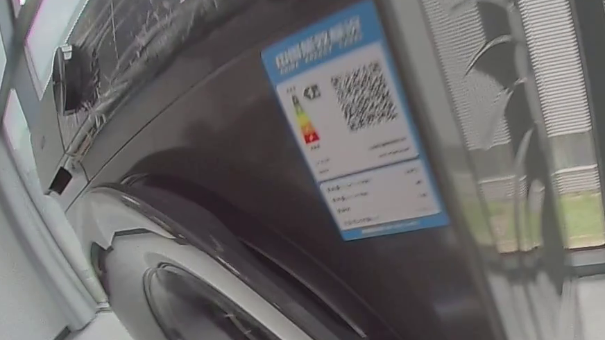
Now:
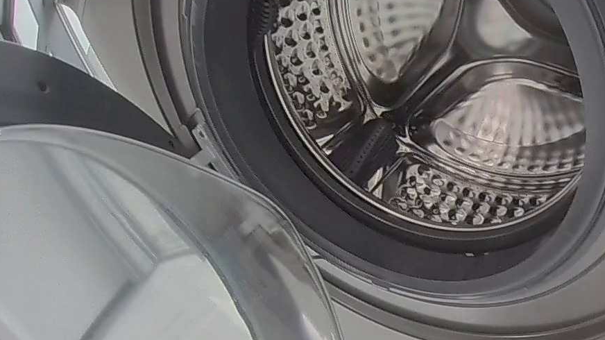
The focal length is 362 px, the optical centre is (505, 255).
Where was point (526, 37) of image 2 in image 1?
hidden
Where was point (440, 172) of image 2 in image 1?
hidden
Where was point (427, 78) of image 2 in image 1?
hidden
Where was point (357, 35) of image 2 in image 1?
hidden
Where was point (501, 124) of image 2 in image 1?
hidden
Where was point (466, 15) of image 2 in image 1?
hidden
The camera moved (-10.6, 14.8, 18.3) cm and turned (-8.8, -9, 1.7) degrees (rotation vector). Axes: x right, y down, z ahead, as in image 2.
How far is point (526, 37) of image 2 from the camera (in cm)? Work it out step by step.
Same point in image 1: hidden, so can't triangulate
Estimated depth ≈ 39.1 cm
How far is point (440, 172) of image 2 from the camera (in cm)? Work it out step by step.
Same point in image 1: hidden, so can't triangulate
Estimated depth ≈ 53.5 cm
